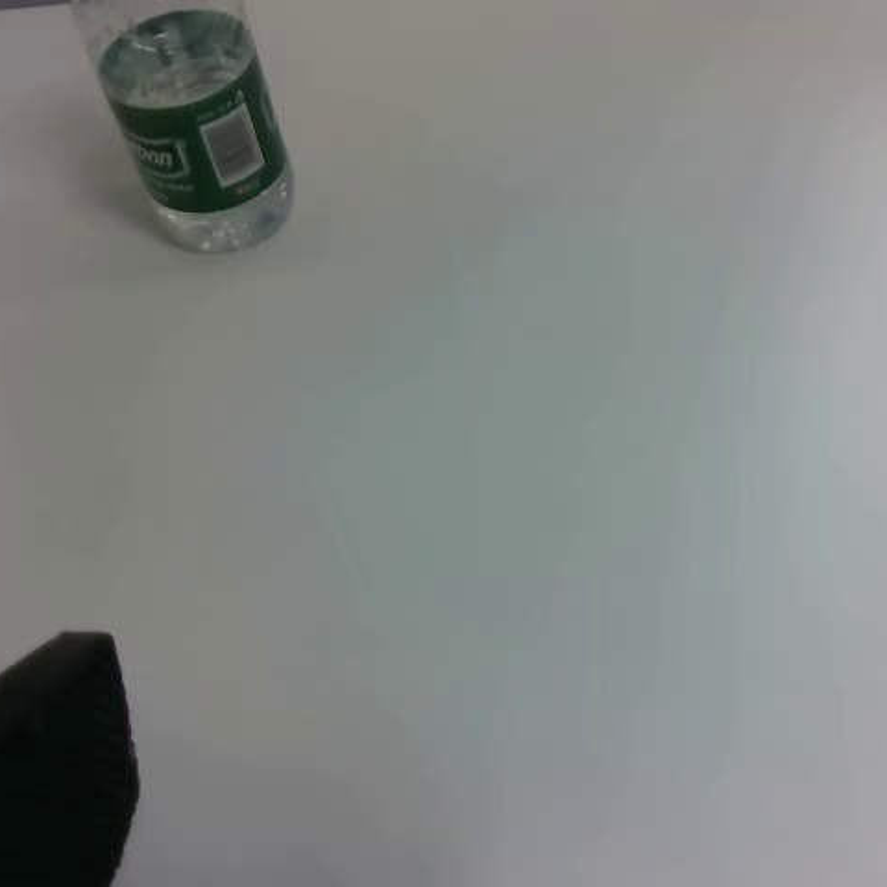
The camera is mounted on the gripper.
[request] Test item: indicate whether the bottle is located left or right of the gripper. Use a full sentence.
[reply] Relative to my fingers, the bottle is on my left.
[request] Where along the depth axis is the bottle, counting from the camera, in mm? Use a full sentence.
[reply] In this image, the depth of the bottle is roughly 401 mm.
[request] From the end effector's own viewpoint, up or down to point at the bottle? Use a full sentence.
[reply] The gripper, to aim squarely at the bottle, must move in the image up.
